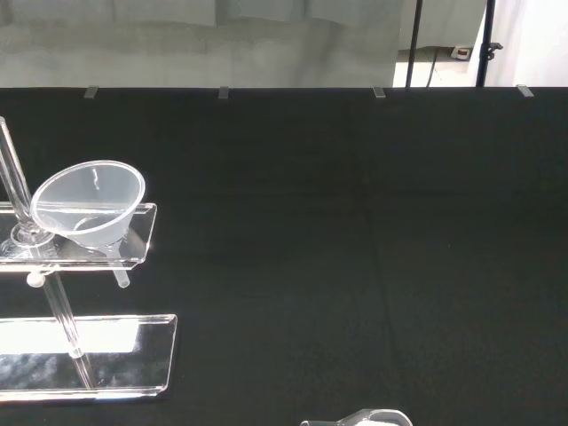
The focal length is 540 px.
Query: please estimate depth for the spot at x=238, y=156
Measure in mm. Reply in plain English.
Result: It's 866 mm away.
Query: Would you say the spot at x=131, y=146 lies more than 2000 mm from where the camera is? True or false?
Result: false
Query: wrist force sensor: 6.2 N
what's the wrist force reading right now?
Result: 6.2 N
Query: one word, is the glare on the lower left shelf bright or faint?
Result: Bright
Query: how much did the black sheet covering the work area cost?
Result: Can't tell the cost of the black sheet from a photo.
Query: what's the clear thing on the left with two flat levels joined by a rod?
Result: It's a clear plastic tiered stand.
